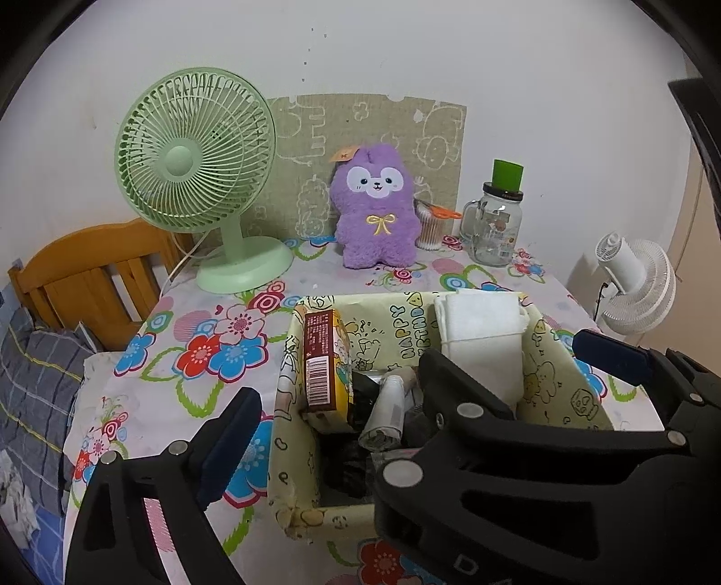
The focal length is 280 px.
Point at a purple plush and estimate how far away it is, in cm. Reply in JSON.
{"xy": [376, 209], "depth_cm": 39.6}
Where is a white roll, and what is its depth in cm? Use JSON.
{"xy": [387, 413], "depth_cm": 17.0}
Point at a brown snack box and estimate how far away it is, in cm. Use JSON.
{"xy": [322, 355], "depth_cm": 16.2}
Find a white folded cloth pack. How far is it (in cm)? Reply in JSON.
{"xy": [480, 333], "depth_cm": 17.9}
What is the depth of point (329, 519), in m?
0.086
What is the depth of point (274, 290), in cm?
38.6
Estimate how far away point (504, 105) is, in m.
0.383
